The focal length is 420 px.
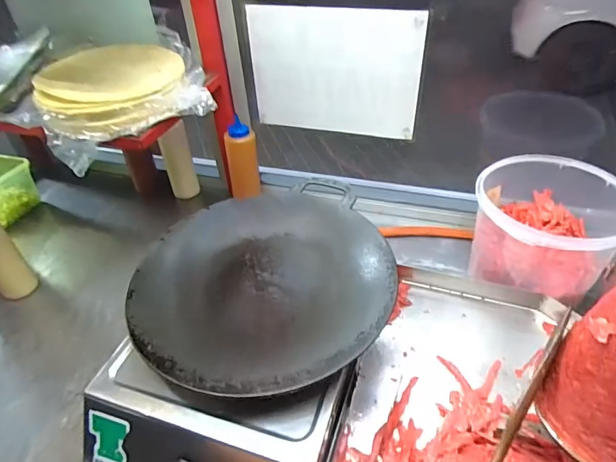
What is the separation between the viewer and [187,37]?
730mm

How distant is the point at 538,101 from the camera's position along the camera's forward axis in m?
0.796

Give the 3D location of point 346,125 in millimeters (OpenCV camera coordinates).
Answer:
(71, -193, 768)

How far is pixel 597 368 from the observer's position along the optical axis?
1.122 ft

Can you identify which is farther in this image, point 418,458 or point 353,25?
point 353,25

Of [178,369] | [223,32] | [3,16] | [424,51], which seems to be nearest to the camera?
[178,369]

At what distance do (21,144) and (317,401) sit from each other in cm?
98.3

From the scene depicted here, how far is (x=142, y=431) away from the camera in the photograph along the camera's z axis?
0.461 metres

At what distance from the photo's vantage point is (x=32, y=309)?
70.2 cm

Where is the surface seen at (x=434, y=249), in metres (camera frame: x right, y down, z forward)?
(0.235, 0.035, 0.784)

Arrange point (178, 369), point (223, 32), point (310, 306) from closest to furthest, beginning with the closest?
1. point (178, 369)
2. point (310, 306)
3. point (223, 32)

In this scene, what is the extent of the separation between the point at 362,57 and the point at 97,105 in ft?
1.352

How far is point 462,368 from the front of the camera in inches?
22.03

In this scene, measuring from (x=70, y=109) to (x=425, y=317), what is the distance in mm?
562

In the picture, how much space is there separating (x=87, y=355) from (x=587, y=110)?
0.948m

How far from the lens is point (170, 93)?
23.46 inches

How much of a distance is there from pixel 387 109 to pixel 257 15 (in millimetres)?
266

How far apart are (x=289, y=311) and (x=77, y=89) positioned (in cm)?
40.3

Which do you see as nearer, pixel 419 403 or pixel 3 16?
pixel 419 403

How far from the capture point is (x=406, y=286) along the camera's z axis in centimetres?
67.0

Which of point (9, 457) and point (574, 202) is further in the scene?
point (574, 202)

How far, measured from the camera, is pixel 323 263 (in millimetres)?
564

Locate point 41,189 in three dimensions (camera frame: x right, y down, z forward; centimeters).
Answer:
(-58.4, -9.0, 92.5)
